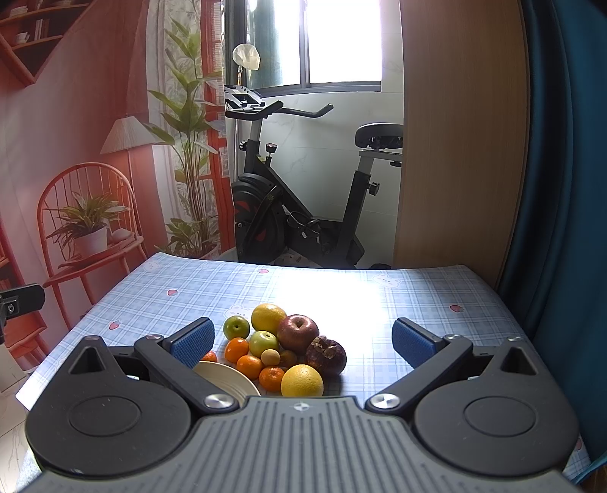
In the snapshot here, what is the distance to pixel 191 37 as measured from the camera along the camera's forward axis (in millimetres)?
900

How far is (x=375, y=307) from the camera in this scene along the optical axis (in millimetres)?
529

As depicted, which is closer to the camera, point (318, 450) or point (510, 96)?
point (318, 450)

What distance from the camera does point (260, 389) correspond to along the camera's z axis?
36.5 centimetres

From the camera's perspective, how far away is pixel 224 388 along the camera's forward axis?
0.36 meters

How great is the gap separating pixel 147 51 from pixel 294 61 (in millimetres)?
979

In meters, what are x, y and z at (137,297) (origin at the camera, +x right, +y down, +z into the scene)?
(-0.377, 0.110, 0.575)

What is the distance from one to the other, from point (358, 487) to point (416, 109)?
2.358 feet

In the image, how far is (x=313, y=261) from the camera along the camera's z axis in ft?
4.42

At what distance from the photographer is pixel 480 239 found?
608 mm

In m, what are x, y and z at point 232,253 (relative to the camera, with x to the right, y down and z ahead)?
(-0.357, 0.018, 1.475)

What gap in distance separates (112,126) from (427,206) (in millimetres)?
1053

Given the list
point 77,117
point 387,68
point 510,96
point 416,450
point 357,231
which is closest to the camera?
point 416,450

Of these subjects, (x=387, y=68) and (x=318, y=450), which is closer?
(x=318, y=450)

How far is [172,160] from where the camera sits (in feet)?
3.42

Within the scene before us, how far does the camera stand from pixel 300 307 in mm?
543

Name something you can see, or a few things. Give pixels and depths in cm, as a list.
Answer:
- checked tablecloth (379,303): 53.8 cm
- red apple (298,333): 40.4 cm
- exercise bike (293,200): 128.4 cm
- yellow citrus (267,317): 44.8 cm
- cream plate (227,379): 36.6 cm
- dark mangosteen (327,355): 36.1 cm

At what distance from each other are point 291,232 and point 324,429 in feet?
4.50
